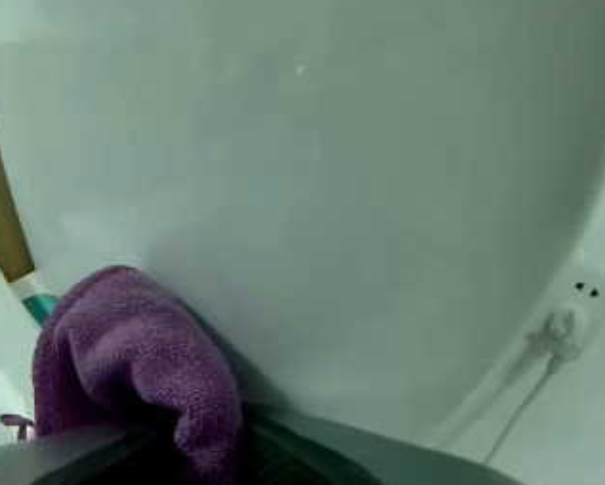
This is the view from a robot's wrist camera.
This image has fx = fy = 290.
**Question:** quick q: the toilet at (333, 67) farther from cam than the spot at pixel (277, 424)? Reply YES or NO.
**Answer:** NO.

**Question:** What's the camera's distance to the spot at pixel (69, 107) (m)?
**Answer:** Its depth is about 0.089 m.

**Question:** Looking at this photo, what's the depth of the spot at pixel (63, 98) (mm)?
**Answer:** Around 88 mm.

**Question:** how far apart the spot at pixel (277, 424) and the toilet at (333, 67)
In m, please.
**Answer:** Approximately 0.093 m.

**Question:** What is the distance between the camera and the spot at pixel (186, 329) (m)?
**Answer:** 0.094 m.

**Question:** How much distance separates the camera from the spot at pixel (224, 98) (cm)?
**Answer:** Its depth is about 6.2 cm.

